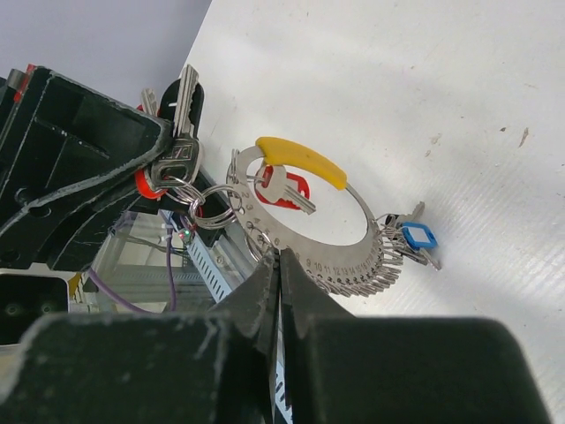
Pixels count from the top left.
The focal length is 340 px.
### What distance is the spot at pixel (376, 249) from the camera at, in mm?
223 mm

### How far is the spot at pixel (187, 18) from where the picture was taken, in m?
0.693 m

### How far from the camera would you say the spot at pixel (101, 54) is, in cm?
64.6 cm

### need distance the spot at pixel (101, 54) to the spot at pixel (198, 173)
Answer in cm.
32.1 cm

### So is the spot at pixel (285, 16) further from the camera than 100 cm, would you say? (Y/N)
N

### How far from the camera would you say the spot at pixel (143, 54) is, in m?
0.686 m

